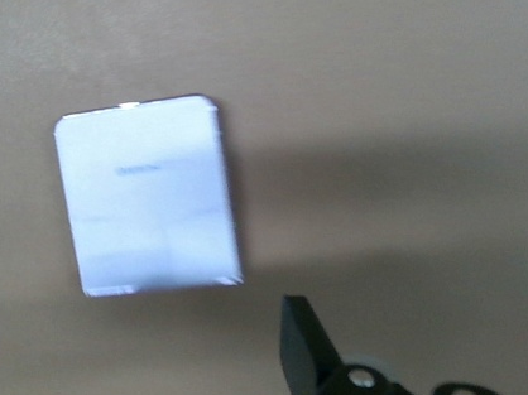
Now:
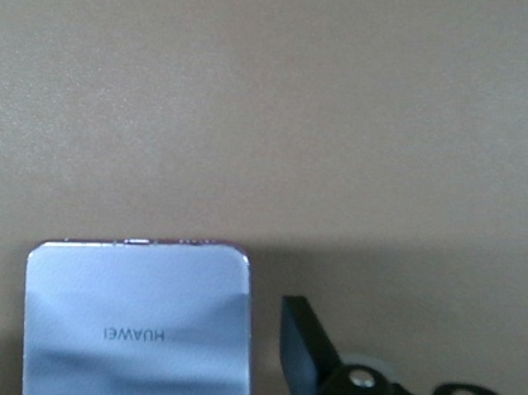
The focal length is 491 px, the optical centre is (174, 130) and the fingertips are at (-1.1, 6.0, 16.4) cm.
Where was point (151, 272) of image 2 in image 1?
[142, 124]
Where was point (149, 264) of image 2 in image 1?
[140, 118]
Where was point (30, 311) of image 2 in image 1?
[64, 166]
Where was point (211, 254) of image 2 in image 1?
[184, 104]
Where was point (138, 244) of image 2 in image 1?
[130, 106]
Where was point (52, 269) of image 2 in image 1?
[73, 134]
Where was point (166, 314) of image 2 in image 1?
[157, 152]
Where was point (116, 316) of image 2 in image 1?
[122, 159]
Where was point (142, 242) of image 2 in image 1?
[133, 104]
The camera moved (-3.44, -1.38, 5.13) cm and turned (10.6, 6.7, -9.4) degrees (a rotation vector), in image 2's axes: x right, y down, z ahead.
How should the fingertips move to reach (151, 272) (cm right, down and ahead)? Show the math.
In image 1: (142, 124)
Lens distortion: small
Without the rotation = (142, 124) rotated by (-10.6, -6.7, 9.4) degrees = (77, 206)
Parallax in x = 77 - 151 = -74 px
Pixels from centre = 77 - 174 = -97 px
Depth = (focal length * move right - pixels from centre * move ahead) / parallax = (491 * (-3.44) - (-97) * 5.13) / (-74) = (-1689.04 - (-497.61)) / (-74) = -1191.43 / (-74) = 16.1 cm
Right of the camera = (x - centre x) * depth / focal length = (151 - 174) * 16.1 / 491 = -0.8 cm
Down from the camera = (y - centre y) * depth / focal length = (272 - 130) * 16.1 / 491 = 4.7 cm
Offset = (right, down, depth) - fingertips = (-0.8, 4.7, 16.1) - (-1.1, 6.0, 16.4) = (0.3, -1.3, -0.3) cm
Would closing now pinch that exact spot? maybe
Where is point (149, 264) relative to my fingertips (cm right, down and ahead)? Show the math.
In image 1: (140, 118)
Lens distortion: small
Without the rotation = (140, 118) rotated by (-10.6, -6.7, 9.4) degrees = (76, 199)
Parallax in x = 76 - 149 = -73 px
Pixels from centre = 76 - 174 = -98 px
Depth = (focal length * move right - pixels from centre * move ahead) / parallax = (491 * (-3.44) - (-98) * 5.13) / (-73) = (-1689.04 - (-502.74)) / (-73) = -1186.3 / (-73) = 16.3 cm
Right of the camera = (x - centre x) * depth / focal length = (149 - 174) * 16.3 / 491 = -0.8 cm
Down from the camera = (y - centre y) * depth / focal length = (264 - 130) * 16.3 / 491 = 4.4 cm
Offset = (right, down, depth) - fingertips = (-0.8, 4.4, 16.3) - (-1.1, 6.0, 16.4) = (0.3, -1.6, -0.1) cm
Would closing now pinch that exact spot? maybe
